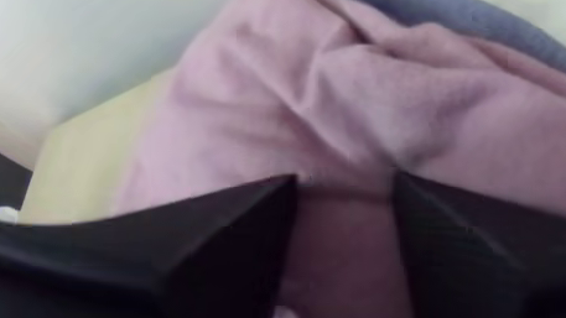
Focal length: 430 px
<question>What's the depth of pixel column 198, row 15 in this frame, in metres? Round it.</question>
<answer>0.53 m</answer>
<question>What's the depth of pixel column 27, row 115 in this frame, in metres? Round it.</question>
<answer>1.06 m</answer>
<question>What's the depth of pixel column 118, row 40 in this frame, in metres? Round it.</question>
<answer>0.62 m</answer>
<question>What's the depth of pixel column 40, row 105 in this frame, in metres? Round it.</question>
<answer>0.97 m</answer>
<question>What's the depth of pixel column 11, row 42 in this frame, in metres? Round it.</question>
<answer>0.69 m</answer>
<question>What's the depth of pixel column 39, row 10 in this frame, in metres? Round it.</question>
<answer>0.58 m</answer>
